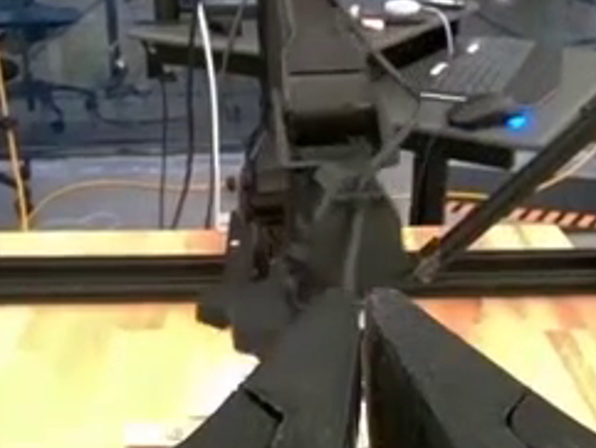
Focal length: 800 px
- depth of pixel (x=28, y=251)
Reply in plain English.
- I'd say 0.92 meters.
- How far does pixel (x=33, y=33) lie from the point of view of this shot? Reply in plain English.
- It's about 3.57 meters away.
- Is the gap between the camera and pixel (x=481, y=374) smaller than 0.16 meters?
- Yes
- So how far away from us is pixel (x=53, y=122) in this picture? Reply in plain English.
- That's 3.70 meters.
- Range to pixel (x=110, y=60)? Reply in plain English.
- Roughly 3.63 meters.
- From the viewpoint of this shot, is pixel (x=75, y=33) under 2.5 meters away?
- No
